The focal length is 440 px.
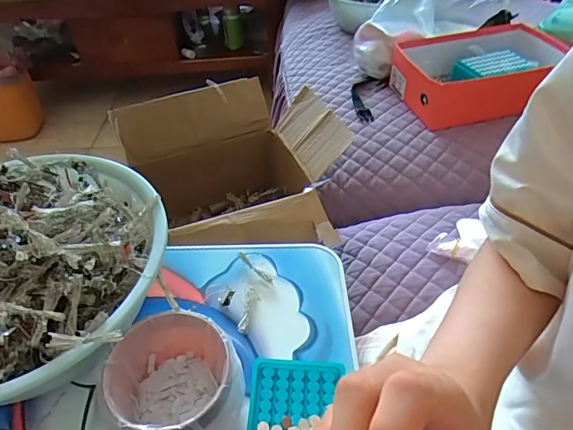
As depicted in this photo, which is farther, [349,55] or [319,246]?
[349,55]

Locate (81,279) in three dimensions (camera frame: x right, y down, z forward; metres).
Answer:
(-0.196, 0.062, 0.406)

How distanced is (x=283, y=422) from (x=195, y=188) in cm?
49.4

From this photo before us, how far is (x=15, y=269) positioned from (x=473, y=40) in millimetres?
918

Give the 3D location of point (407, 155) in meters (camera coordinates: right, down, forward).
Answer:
(0.217, -0.108, 0.811)

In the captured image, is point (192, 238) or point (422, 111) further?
point (422, 111)

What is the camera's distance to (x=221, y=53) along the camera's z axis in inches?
67.14

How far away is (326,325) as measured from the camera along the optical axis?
512 mm

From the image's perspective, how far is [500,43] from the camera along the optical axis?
0.905 metres

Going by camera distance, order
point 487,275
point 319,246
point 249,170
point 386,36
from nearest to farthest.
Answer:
point 487,275 < point 319,246 < point 249,170 < point 386,36

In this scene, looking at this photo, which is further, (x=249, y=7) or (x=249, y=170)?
(x=249, y=7)

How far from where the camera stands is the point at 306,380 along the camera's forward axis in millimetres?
453

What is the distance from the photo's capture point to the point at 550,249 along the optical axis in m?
0.319

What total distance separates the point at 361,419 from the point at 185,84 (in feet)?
5.753

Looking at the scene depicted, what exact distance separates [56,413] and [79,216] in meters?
0.206

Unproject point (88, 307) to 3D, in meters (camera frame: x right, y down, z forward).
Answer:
(-0.194, 0.091, 0.417)

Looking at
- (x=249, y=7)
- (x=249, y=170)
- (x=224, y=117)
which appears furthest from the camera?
(x=249, y=7)

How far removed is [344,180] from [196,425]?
53.3 cm

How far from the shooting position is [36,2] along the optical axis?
4.850 ft

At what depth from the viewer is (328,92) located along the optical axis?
3.174ft

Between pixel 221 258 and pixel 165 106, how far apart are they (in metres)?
0.290

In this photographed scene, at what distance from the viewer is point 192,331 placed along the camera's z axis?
45.1 cm

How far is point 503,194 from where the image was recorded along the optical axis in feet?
1.077
